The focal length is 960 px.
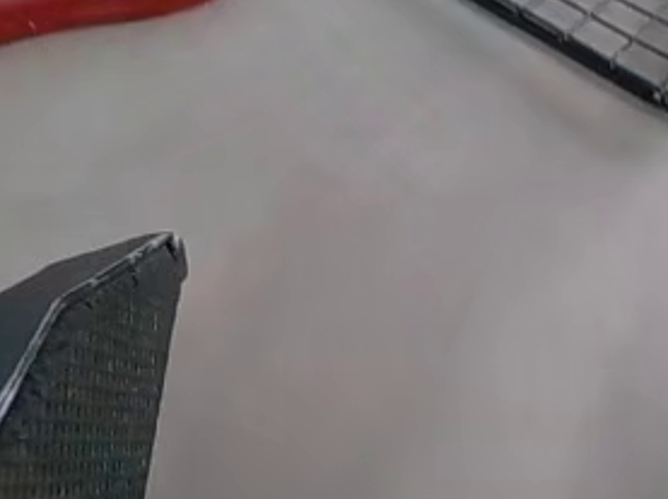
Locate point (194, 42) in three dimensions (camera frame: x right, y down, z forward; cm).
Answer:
(-2.8, -4.3, 19.5)

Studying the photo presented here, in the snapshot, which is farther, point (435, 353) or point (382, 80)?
point (382, 80)

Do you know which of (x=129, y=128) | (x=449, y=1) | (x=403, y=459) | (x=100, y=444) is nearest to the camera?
(x=100, y=444)

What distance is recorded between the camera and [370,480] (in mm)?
138

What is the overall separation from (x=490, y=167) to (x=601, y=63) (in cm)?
4.8

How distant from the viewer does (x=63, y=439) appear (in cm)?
7.5

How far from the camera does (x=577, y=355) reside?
0.159m

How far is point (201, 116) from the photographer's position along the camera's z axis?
0.182 m

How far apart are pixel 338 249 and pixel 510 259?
0.103ft

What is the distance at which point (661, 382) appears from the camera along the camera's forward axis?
0.516ft

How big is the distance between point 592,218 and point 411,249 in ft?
0.127

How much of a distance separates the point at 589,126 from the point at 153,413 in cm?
13.2

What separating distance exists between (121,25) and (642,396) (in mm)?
124

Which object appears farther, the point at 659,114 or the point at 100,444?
the point at 659,114

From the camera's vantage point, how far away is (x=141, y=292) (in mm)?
92

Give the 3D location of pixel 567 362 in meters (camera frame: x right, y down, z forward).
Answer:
(0.039, 0.019, 0.158)

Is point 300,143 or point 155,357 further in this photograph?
point 300,143

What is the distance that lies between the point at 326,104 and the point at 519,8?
2.45 inches

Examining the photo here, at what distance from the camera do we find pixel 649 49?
22.3cm

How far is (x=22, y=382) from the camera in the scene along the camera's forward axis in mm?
69

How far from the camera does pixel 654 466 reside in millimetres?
146

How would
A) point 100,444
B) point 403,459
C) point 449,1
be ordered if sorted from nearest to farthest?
point 100,444
point 403,459
point 449,1

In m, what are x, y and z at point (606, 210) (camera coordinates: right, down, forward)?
(0.054, -0.008, 0.183)
